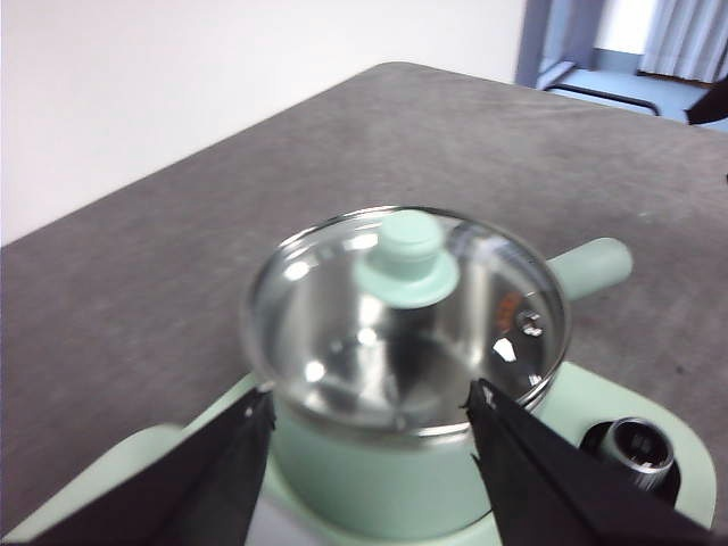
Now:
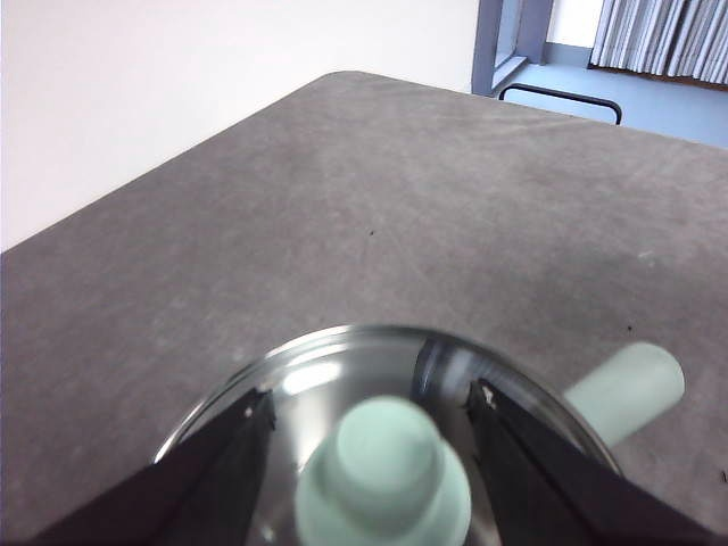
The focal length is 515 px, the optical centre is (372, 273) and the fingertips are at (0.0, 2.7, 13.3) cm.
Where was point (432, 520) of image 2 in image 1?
[436, 277]
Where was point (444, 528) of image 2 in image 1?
[441, 281]
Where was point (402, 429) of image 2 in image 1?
[422, 220]
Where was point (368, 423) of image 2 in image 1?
[403, 218]
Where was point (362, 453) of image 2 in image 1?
[399, 228]
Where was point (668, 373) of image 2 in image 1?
[619, 255]
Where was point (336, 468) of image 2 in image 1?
[383, 237]
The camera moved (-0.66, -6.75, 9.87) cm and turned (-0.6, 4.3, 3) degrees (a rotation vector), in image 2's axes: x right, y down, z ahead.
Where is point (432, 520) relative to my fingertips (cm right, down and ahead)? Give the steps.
Same point in image 1: (436, 277)
Lens distortion: small
Corrected for the turn = (436, 277) rotated by (0.6, -4.3, -3) degrees = (397, 269)
Disparity in y = 269 − 520 = -251 px
Pixels from centre = 269 − 273 = -4 px
Depth = (focal length × move down − pixels from centre × move ahead) ÷ disparity = (515 × (-6.75) − (-4) × 9.87) ÷ (-251) = (-3476.25 − (-39.48)) ÷ (-251) = -3436.77 ÷ (-251) = 13.7 cm
Right of the camera = (x − centre x) × depth ÷ focal length = (432 − 372) × 13.7 ÷ 515 = 1.6 cm
Down from the camera = (y − centre y) × depth ÷ focal length = (520 − 273) × 13.7 ÷ 515 = 6.6 cm
From the fingertips = (right, down, depth) − fingertips = (1.6, 6.6, 13.7) − (0.0, 2.7, 13.3) = (1.6, 3.9, 0.4) cm
Would closing now pinch that exact spot? no
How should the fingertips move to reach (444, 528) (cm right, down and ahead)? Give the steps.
Same point in image 1: (441, 281)
Lens distortion: small
Corrected for the turn = (441, 281) rotated by (0.6, -4.3, -3) degrees = (402, 273)
Disparity in y = 273 − 528 = -255 px
Pixels from centre = 273 − 273 = 0 px
Depth = (focal length × move down − pixels from centre × move ahead) ÷ disparity = (515 × (-6.75) − 0 × 9.87) ÷ (-255) = (-3476.25 − 0) ÷ (-255) = -3476.25 ÷ (-255) = 13.6 cm
Right of the camera = (x − centre x) × depth ÷ focal length = (444 − 372) × 13.6 ÷ 515 = 1.9 cm
Down from the camera = (y − centre y) × depth ÷ focal length = (528 − 273) × 13.6 ÷ 515 = 6.7 cm
From the fingertips = (right, down, depth) − fingertips = (1.9, 6.7, 13.6) − (0.0, 2.7, 13.3) = (1.9, 4.0, 0.3) cm
Would closing now pinch that exact spot? no
